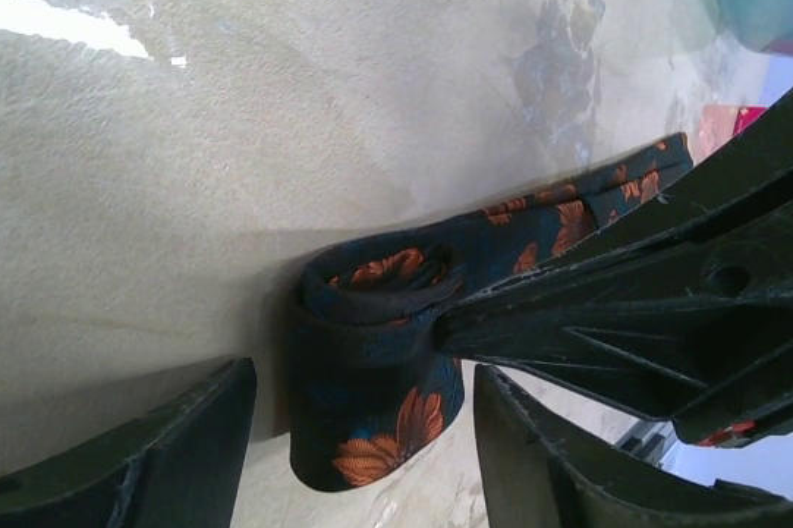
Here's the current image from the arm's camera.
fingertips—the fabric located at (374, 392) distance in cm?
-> 0.6 cm
